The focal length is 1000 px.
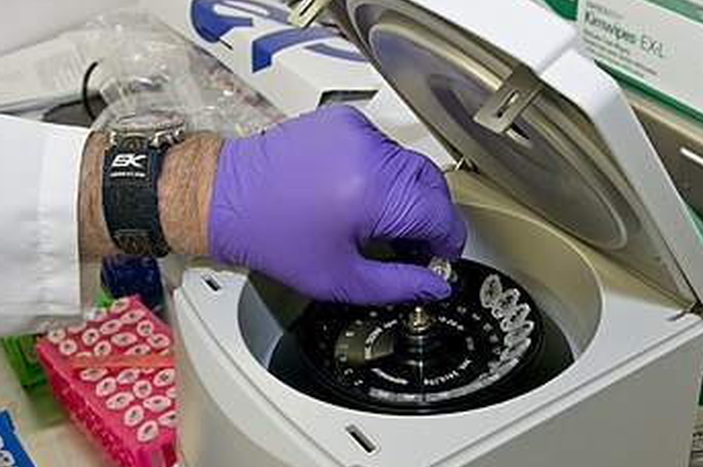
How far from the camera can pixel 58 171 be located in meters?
0.89

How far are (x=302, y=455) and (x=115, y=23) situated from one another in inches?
46.6

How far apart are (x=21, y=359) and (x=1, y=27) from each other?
0.76 metres

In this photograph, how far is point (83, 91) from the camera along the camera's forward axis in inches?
60.8

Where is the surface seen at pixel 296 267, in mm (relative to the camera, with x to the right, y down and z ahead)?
(-44, 27, 799)

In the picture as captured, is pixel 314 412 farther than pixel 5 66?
No

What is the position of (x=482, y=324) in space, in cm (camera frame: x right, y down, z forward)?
(11, 8, 84)

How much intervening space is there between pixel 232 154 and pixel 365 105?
13.6 inches

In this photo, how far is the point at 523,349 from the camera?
0.78 meters

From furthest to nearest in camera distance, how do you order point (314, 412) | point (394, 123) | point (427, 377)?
point (394, 123) > point (427, 377) > point (314, 412)

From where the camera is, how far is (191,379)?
2.45 ft

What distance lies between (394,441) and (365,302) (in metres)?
0.21

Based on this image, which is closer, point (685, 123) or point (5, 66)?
point (685, 123)

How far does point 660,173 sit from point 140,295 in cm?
75

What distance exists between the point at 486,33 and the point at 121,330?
0.62 metres

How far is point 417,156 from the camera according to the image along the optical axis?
832 mm

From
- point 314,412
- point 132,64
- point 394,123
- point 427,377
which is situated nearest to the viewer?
point 314,412

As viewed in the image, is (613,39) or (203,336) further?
(613,39)

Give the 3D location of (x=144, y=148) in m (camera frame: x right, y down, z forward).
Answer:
(-0.18, -0.07, 0.89)

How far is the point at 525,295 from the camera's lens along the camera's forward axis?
0.85 meters

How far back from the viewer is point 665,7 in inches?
46.7

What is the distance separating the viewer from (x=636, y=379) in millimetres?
673

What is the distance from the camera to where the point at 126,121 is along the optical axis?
1.04 m
